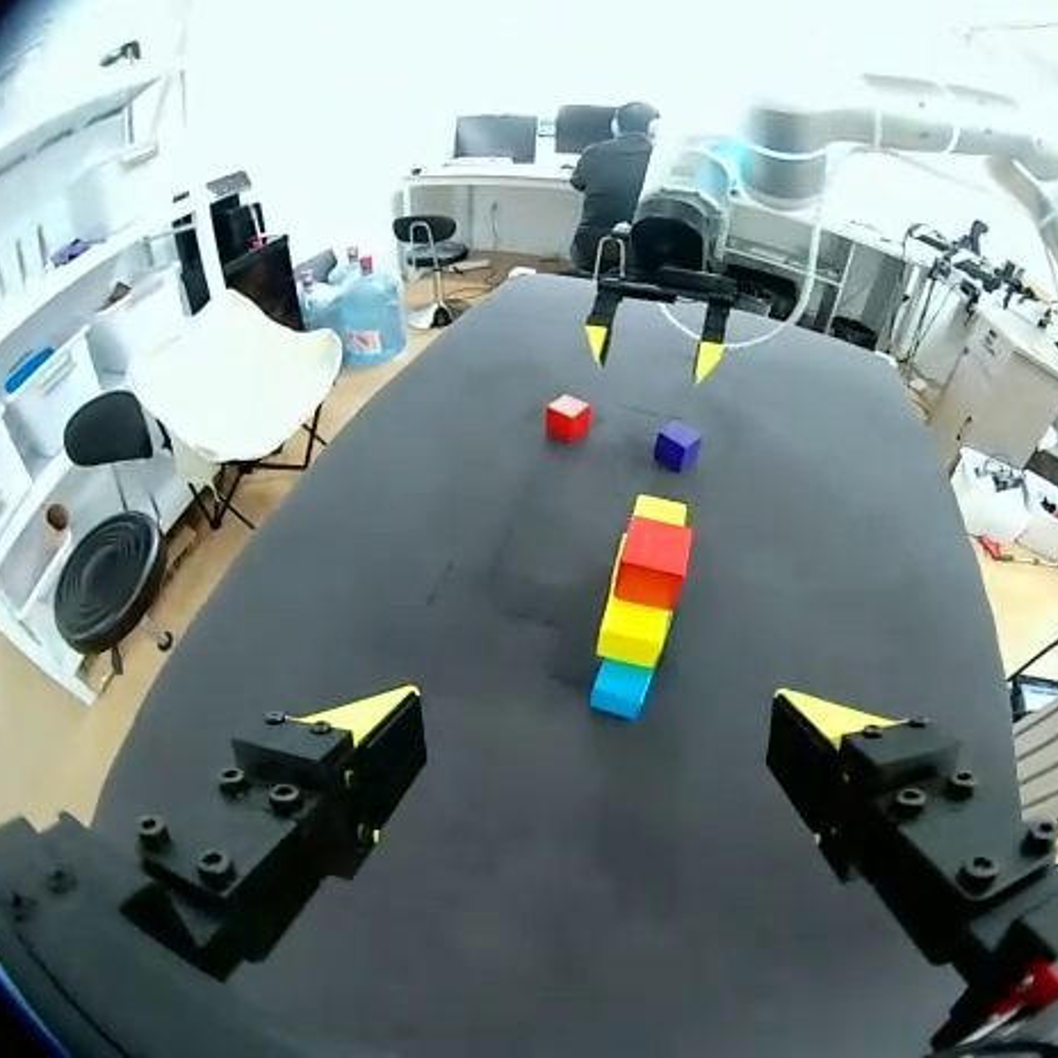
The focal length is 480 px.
- the red cube at pixel <655, 550> est. width: 1.2 inches.
- grip width for the yellow cube at pixel <635, 630>: 1.2 inches.
- depth to the yellow cube at pixel <635, 630>: 8.9 inches.
